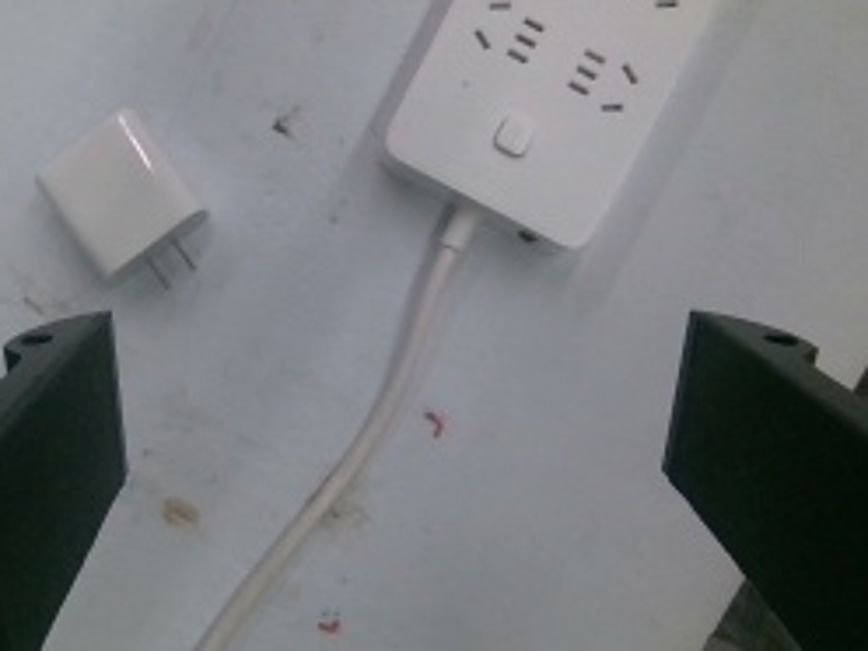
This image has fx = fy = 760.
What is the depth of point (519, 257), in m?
0.309
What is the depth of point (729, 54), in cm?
30.3
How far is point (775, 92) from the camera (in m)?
0.303
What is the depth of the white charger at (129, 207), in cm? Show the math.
Physical size ≈ 5.0 cm
Edges: (81, 138), (157, 247)
Size in the image = √((157 − 81)² + (247 − 138)²) = 133 px
Depth = focal length × physical size ÷ size in the image = 760 × 5.0 ÷ 133 = 28.6 cm
